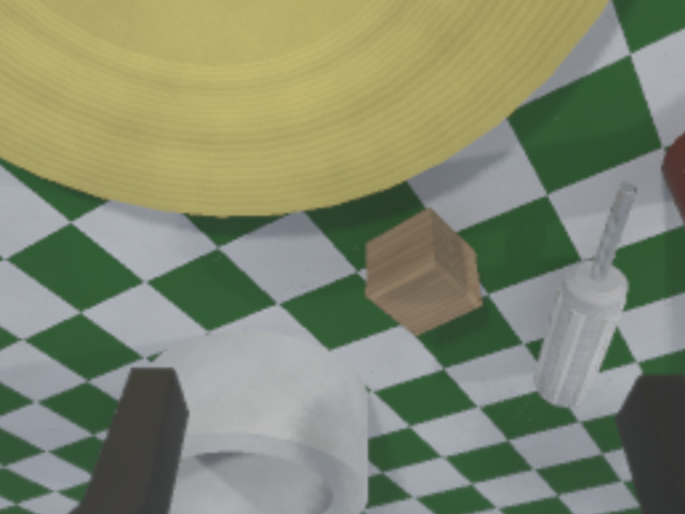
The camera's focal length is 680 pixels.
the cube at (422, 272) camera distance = 21.6 centimeters
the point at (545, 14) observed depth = 16.7 centimeters
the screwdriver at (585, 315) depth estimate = 23.9 centimeters
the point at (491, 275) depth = 25.7 centimeters
